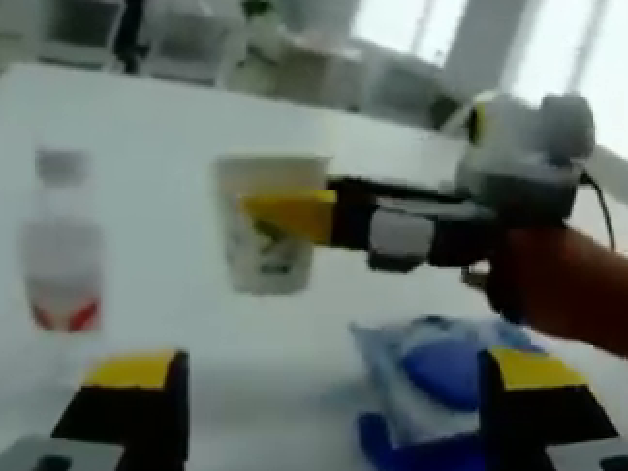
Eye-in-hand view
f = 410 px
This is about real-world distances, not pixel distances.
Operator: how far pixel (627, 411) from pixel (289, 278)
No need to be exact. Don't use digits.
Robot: eighteen inches
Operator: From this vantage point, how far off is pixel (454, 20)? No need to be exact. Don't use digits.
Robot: one hundred twenty-one inches
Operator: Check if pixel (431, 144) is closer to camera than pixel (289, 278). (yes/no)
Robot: no
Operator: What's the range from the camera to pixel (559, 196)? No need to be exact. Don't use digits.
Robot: eight inches
